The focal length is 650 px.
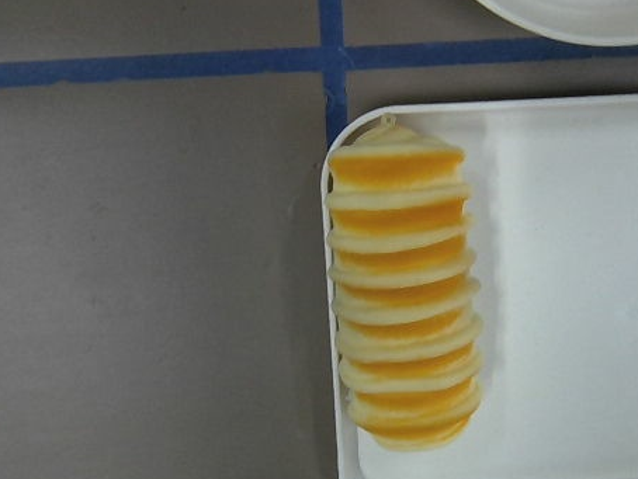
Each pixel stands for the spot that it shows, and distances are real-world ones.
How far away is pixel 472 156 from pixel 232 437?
187 millimetres

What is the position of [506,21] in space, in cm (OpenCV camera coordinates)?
(8.1, -9.4, 28.3)

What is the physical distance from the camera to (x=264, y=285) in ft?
1.039

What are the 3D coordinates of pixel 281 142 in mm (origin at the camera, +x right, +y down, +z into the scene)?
(-16, -43, 298)

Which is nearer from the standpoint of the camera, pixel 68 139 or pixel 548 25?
pixel 548 25

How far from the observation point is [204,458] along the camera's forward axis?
34.4cm

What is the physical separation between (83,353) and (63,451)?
5.8 centimetres

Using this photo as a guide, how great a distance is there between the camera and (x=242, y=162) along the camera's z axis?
30.0 cm

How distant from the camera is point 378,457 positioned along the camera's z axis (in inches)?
13.46

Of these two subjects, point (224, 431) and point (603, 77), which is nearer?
point (603, 77)

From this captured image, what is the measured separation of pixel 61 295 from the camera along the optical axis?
0.317 m

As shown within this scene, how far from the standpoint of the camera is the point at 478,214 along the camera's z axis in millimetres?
305

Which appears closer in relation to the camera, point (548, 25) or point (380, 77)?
point (548, 25)

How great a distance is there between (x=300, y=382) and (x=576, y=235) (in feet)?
0.511

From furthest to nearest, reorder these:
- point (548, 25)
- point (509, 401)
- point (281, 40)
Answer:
point (509, 401)
point (281, 40)
point (548, 25)

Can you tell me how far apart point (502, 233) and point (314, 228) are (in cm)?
9.0

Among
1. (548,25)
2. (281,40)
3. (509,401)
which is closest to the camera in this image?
(548,25)

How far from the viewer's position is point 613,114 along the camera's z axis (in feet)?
0.960

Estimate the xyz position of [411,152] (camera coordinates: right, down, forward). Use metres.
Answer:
(0.037, -0.035, 0.261)

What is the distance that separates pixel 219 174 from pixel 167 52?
0.181 ft

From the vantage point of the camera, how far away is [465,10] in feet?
0.925

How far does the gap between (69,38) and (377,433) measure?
21.7cm

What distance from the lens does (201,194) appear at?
0.997ft
